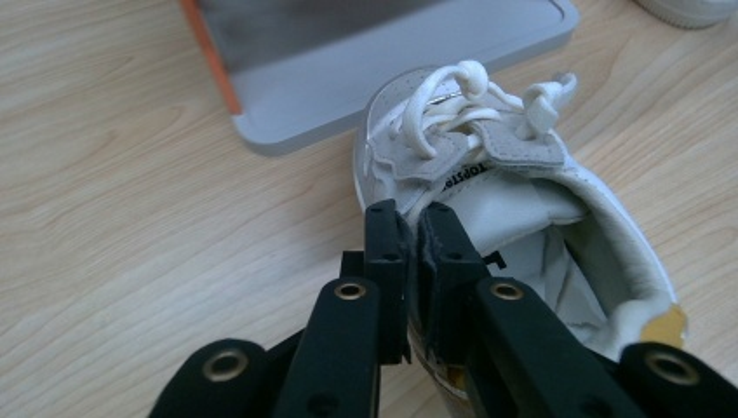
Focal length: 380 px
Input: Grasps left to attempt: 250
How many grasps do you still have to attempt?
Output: I still have 250 grasps to attempt.
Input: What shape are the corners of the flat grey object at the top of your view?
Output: Its visible corners are rounded.
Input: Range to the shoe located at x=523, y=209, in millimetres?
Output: 127 millimetres from the camera.
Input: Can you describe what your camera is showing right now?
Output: My black gripper is over a white lace-up item on a light wood-grain surface, with a grey object with an orange side behind it.
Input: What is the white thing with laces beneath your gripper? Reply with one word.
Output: Shoe
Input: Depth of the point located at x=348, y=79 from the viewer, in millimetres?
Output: Around 238 millimetres.
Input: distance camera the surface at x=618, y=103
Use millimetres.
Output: Looks like 235 millimetres.
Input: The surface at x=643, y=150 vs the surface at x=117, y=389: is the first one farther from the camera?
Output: yep
